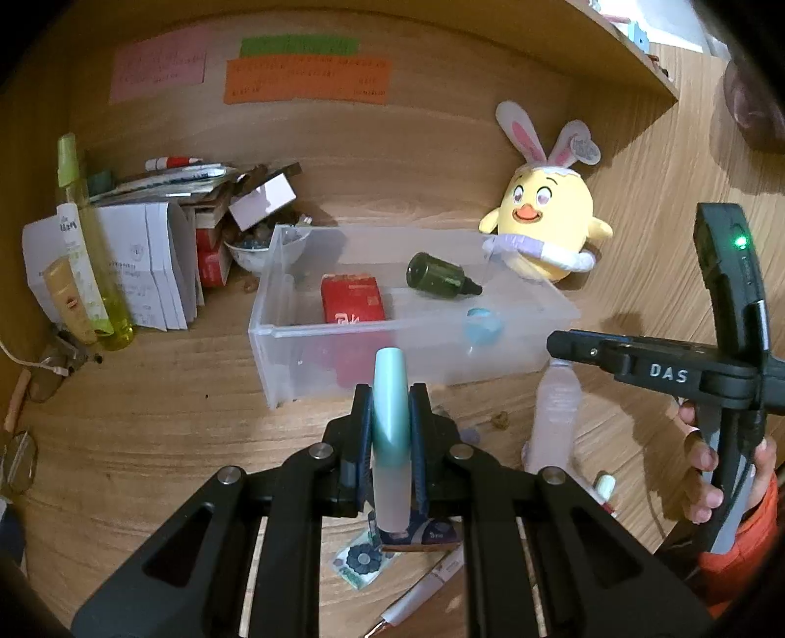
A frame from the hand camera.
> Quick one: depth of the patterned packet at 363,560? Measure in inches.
4.8 in
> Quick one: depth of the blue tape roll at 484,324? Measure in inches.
8.0 in
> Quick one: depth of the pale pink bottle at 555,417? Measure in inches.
6.4 in
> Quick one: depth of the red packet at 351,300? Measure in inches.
11.1 in
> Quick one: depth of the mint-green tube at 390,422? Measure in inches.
3.8 in
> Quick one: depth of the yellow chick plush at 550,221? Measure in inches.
13.5 in
